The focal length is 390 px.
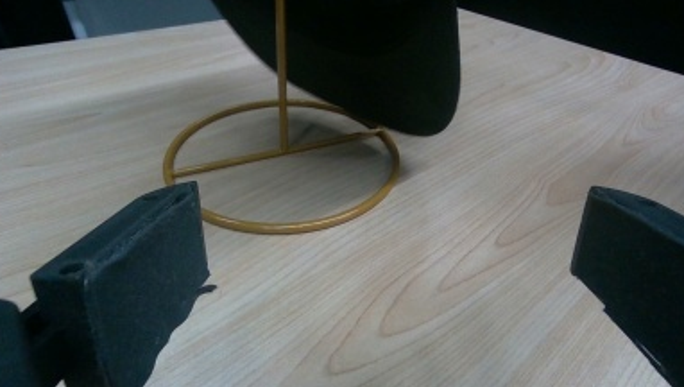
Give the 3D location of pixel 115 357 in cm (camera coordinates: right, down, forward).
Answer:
(-3.5, 2.6, 6.2)

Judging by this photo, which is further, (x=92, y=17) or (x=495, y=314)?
(x=92, y=17)

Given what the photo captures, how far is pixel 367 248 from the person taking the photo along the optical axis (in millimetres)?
211

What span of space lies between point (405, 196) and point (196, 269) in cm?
17.7

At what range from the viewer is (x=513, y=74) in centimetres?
42.1

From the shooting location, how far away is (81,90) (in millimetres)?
347

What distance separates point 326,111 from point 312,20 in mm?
116

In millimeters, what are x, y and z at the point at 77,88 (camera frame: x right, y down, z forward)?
(-235, -93, 348)

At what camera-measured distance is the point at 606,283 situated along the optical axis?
8.0cm

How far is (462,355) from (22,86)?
16.23 inches

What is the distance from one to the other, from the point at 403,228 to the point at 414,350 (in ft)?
0.245

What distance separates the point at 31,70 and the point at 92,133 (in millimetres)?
155

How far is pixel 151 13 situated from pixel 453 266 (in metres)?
1.783

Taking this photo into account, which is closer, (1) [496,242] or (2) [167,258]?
(2) [167,258]

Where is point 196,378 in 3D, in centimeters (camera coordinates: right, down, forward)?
(-5.7, 7.2, 15.4)

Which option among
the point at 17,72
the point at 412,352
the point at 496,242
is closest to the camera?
the point at 412,352

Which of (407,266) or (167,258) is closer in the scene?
(167,258)

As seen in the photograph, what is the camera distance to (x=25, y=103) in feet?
1.066

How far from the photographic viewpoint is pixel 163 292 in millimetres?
75

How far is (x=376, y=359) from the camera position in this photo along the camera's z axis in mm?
162

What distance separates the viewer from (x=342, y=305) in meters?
0.181

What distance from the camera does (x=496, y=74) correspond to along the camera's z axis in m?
0.419

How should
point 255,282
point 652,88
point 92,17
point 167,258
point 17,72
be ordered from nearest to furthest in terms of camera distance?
1. point 167,258
2. point 255,282
3. point 17,72
4. point 652,88
5. point 92,17
